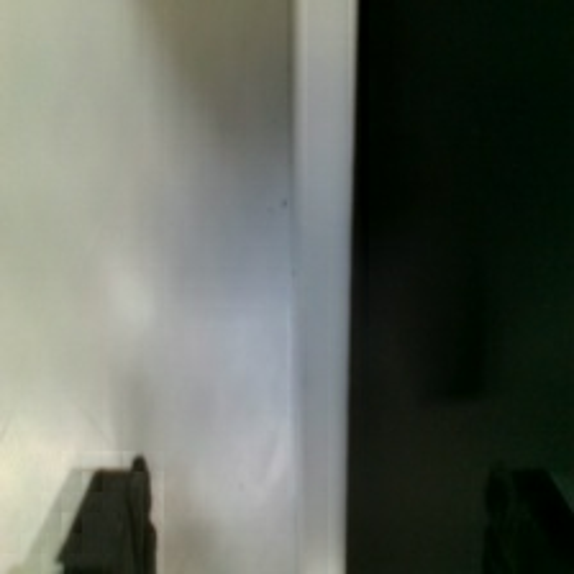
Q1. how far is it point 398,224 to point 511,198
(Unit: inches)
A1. 0.8

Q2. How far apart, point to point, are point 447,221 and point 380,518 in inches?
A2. 1.6

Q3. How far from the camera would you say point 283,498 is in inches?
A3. 3.8

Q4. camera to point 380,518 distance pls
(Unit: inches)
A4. 3.5

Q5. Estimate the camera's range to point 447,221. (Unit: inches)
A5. 3.0

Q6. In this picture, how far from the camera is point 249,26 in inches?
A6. 3.0

